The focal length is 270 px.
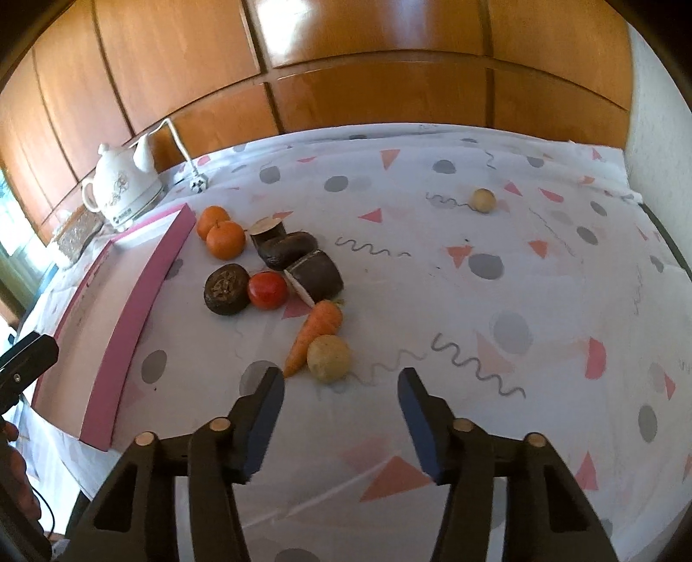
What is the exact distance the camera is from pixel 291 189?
316 mm

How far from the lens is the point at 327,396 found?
0.146 m

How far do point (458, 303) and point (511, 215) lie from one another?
5.67 inches

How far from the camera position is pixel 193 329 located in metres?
0.193

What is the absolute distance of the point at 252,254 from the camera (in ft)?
0.798

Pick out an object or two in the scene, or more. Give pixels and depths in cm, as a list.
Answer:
- carrot [315, 331]: 16.0 cm
- potato [328, 358]: 14.1 cm
- table [476, 303]: 17.0 cm

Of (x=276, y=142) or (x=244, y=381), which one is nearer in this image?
(x=244, y=381)

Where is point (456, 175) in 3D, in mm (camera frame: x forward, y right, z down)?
(279, 144, -156)

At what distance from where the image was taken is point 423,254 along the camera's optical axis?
208 mm

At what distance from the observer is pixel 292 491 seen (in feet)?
0.366

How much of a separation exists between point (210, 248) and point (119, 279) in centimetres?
18.5

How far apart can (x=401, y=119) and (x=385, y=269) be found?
352 mm

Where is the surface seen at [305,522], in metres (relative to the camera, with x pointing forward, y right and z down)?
(0.100, -0.017, 0.111)

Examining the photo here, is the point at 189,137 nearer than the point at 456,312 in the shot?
No

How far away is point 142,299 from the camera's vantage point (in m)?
0.203

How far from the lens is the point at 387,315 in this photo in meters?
0.176

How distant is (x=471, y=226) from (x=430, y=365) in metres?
0.150

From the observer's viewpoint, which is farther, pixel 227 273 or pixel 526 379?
pixel 227 273
